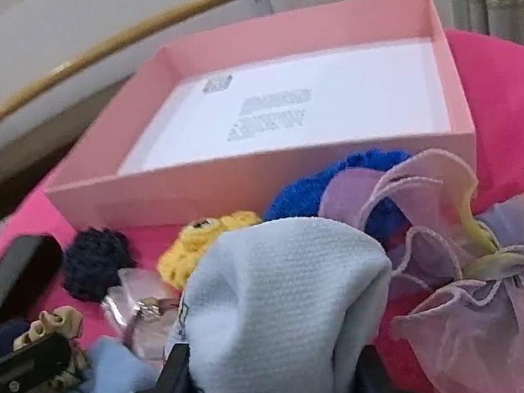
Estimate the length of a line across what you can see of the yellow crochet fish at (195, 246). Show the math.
Actual size ≈ 5.2 cm
Edge pixels: (161, 276), (237, 211)
Size in the image = √((237 − 161)² + (276 − 211)²) = 100 px
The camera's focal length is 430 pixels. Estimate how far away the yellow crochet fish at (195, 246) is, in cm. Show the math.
Distance = focal length × actual size / size in the image = 430 × 5.2 / 100 = 22.4 cm
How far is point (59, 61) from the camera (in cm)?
130.3
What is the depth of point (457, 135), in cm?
18.1
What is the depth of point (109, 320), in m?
0.216
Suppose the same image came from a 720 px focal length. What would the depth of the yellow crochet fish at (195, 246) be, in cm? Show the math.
Distance = focal length × actual size / size in the image = 720 × 5.2 / 100 = 37.4 cm
